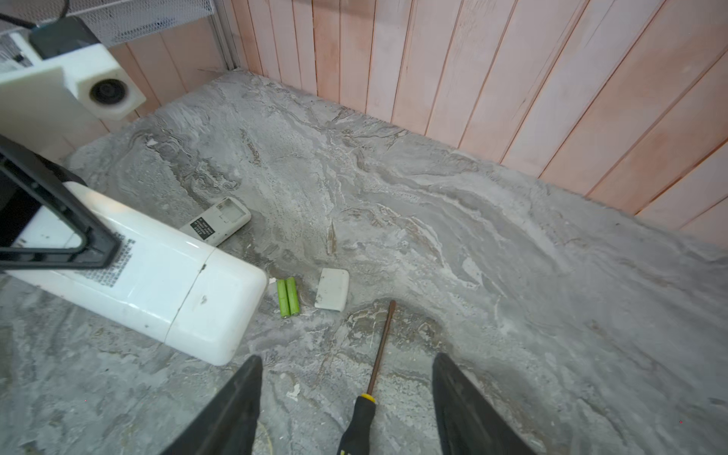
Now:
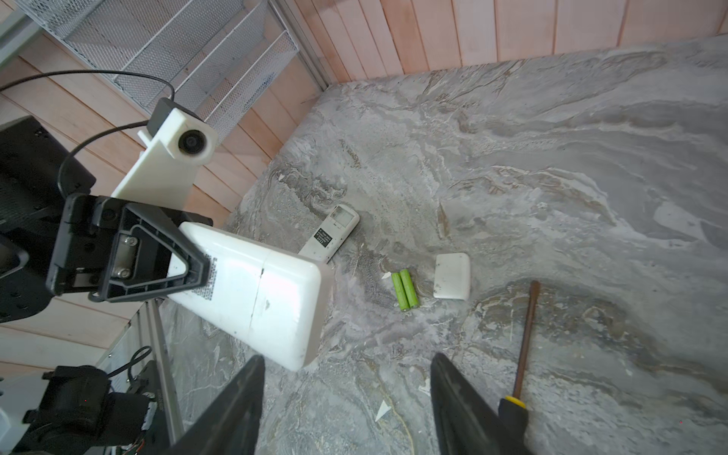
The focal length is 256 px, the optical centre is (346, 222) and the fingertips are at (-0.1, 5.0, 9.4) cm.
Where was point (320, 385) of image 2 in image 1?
[166, 401]
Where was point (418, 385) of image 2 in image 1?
[287, 391]
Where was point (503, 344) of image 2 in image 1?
[364, 350]
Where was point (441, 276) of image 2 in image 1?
[324, 288]
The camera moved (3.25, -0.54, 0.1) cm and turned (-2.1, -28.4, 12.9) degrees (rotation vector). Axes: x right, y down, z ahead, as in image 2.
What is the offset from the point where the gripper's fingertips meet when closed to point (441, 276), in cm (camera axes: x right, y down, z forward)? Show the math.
In image 1: (324, 288)
Lens distortion: small, but non-square pixels can throw off triangulation
Depth ≈ 27.8 cm
Right of the camera ≈ 10.4 cm
Down from the camera ≈ 5.6 cm
Offset = (right, down, depth) - fingertips = (10.4, 5.6, 27.8) - (-0.1, 5.0, 9.4) = (10.5, 0.6, 18.4) cm
Between the fingers? no
